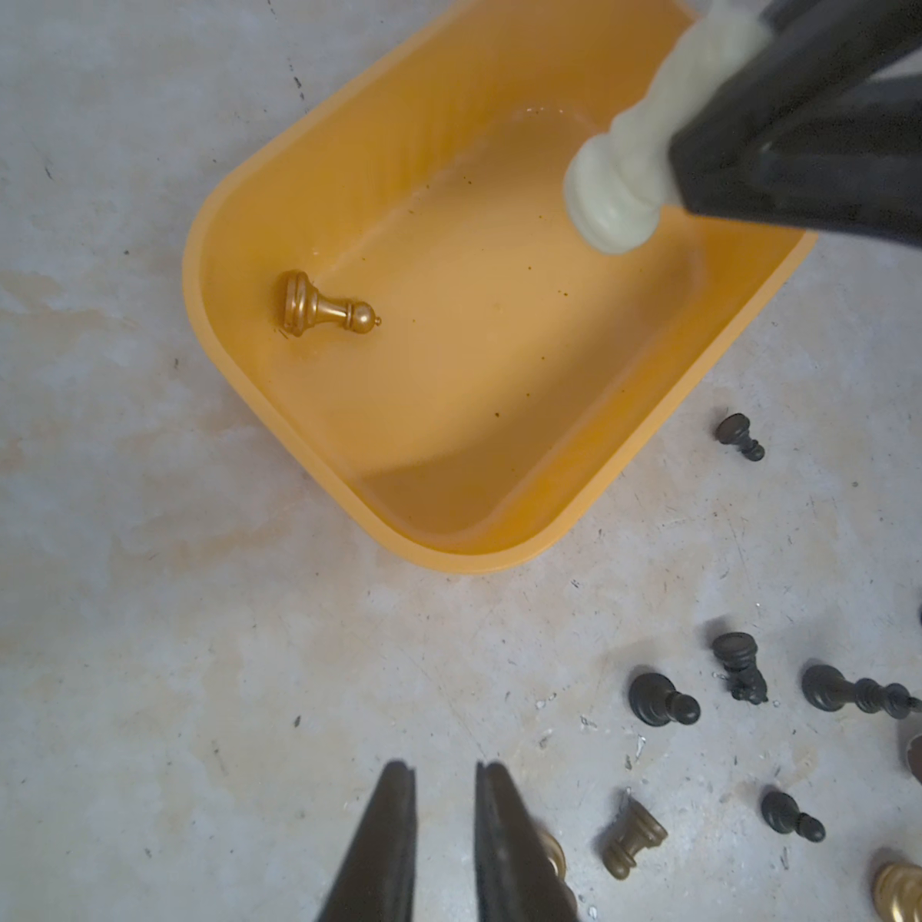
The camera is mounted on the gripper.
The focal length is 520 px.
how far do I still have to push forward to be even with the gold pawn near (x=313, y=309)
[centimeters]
About 16.9 centimeters.
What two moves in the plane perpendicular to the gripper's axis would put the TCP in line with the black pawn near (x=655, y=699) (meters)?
Right: 0.097 meters, down: 0.087 meters.
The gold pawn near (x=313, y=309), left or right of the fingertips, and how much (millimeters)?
Left: 48 millimeters.
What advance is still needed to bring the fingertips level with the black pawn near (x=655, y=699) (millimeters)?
About 92 millimeters.
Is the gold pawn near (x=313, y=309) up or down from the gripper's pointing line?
Up.
